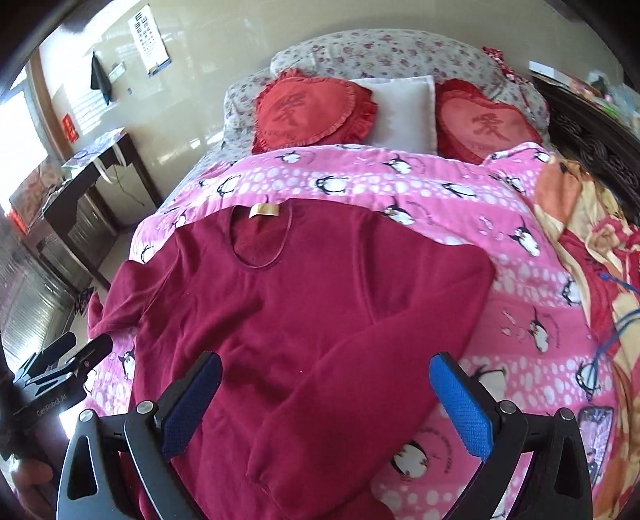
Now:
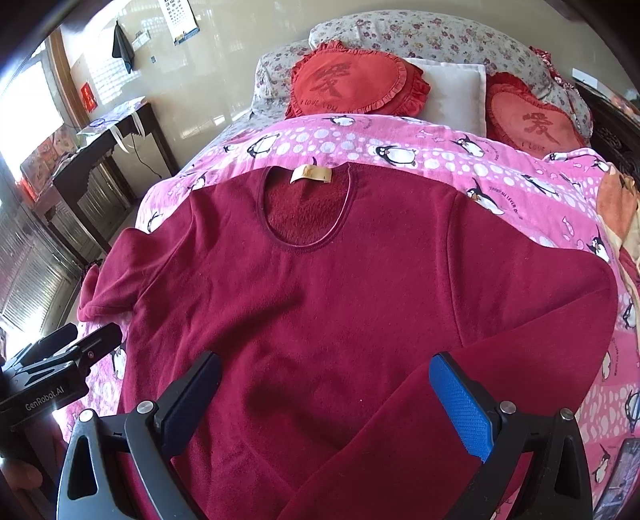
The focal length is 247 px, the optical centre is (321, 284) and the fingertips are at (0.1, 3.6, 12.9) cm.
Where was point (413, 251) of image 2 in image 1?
[337, 261]
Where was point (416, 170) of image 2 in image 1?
[345, 196]
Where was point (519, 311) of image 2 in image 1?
[422, 297]
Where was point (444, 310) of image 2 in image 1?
[360, 301]
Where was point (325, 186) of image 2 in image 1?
[274, 219]
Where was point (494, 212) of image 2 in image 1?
[404, 223]
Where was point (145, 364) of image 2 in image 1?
[150, 364]
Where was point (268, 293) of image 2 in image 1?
[237, 303]
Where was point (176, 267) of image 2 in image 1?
[169, 288]
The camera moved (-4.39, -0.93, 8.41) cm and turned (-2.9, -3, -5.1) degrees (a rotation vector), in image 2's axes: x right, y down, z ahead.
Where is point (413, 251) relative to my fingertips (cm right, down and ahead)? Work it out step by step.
Same point in image 1: (337, 261)
Lens distortion: too large to triangulate
Depth ~ 20.7 cm
Right of the camera ~ 8.1 cm
Down from the camera ~ -2.9 cm
From the fingertips = (right, down, depth) - fingertips = (8.1, -2.9, 20.7) - (0.1, 3.6, 12.9) = (8.0, -6.5, 7.8) cm
Would closing now pinch that exact spot? no
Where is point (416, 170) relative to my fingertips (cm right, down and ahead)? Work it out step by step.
Same point in image 1: (345, 196)
Lens distortion: too large to triangulate
Depth ~ 24.4 cm
Right of the camera ~ 10.7 cm
Down from the camera ~ -12.9 cm
From the fingertips = (right, down, depth) - fingertips = (10.7, -12.9, 24.4) - (0.1, 3.6, 12.9) = (10.6, -16.5, 11.5) cm
Would closing now pinch that exact spot? no
